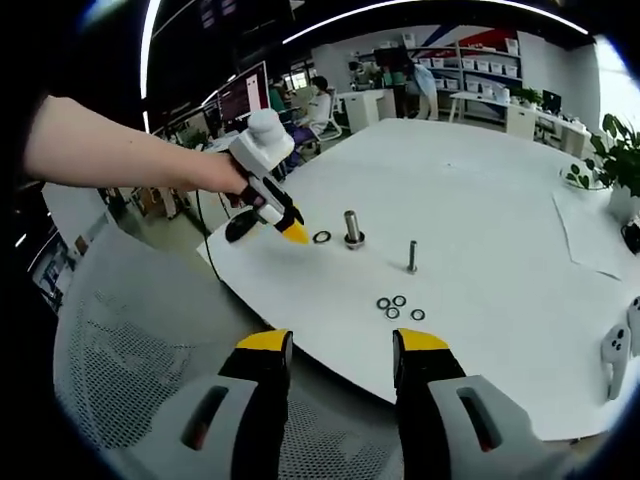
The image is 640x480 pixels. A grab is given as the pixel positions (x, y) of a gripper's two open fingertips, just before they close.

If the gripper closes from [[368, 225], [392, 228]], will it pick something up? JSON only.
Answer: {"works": false, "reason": "misses"}

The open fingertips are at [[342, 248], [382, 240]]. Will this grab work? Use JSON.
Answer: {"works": false, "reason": "misses"}

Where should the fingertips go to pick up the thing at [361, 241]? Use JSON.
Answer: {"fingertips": [[342, 231], [363, 227]]}

